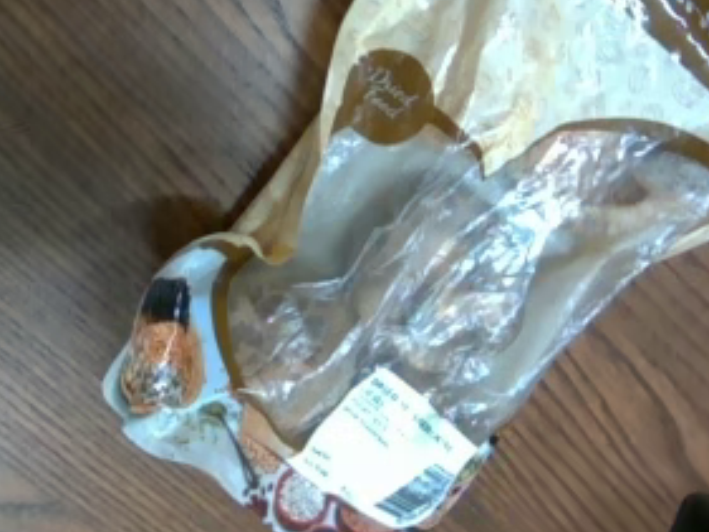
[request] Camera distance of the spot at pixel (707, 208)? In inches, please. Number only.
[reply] 8.7
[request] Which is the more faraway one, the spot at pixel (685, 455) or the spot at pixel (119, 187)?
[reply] spot at pixel (685, 455)
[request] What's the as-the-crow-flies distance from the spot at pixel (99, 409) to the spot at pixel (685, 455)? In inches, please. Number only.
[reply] 7.9
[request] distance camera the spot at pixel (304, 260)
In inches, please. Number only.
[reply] 8.5
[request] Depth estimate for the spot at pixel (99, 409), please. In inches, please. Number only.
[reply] 9.4
